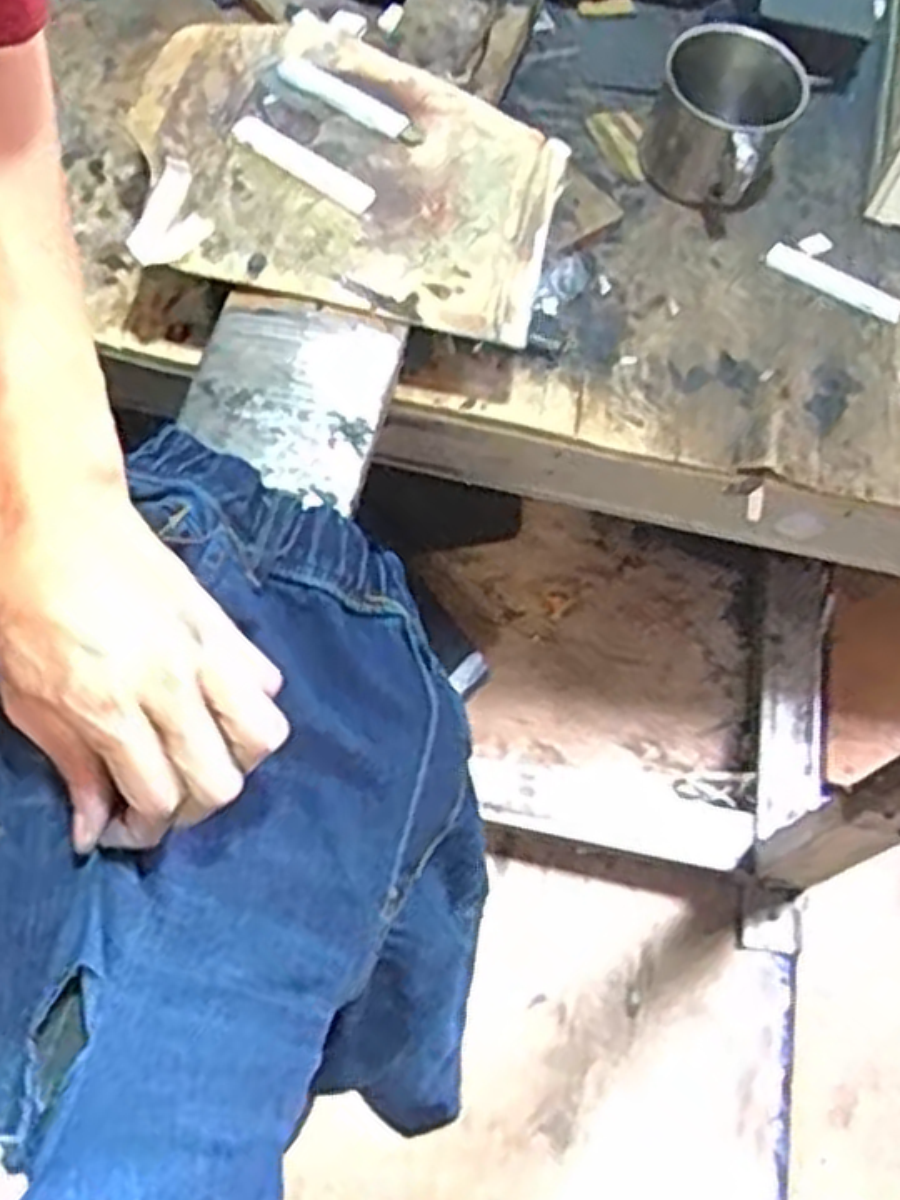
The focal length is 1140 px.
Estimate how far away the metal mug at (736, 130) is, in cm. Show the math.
Edges: (756, 28), (684, 207)
True size ≈ 11.8 cm
Size in the image = sqrt((756 - 684)^2 + (207 - 28)^2) = 193 px
Depth = focal length * true size / size in the image = 1140 * 11.8 / 193 = 69.7 cm
